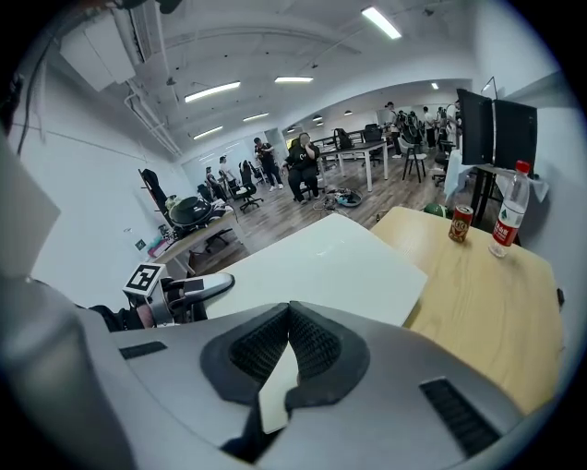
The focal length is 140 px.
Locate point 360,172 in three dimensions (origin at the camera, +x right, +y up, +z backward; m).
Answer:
(1.704, 1.585, -3.166)

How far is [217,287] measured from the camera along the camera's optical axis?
188 millimetres

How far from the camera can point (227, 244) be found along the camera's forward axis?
2261mm

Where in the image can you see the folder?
(320, 268)

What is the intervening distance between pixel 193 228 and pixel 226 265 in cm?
103.9

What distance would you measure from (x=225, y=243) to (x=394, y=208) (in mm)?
2410

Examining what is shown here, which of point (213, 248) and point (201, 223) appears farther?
point (213, 248)

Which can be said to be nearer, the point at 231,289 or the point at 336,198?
the point at 231,289

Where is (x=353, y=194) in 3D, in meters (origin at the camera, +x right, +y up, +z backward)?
(0.928, 0.629, -2.030)

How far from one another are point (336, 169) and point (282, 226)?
3064mm

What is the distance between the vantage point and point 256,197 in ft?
13.699

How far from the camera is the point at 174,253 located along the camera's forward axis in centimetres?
85.9

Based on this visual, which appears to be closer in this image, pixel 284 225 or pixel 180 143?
pixel 284 225

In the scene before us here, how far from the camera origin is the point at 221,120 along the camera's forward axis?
13.202ft

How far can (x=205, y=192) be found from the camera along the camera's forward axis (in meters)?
4.988

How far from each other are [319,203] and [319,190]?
25.34 inches

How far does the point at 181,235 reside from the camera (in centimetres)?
89.3

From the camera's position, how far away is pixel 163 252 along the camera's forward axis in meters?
0.815
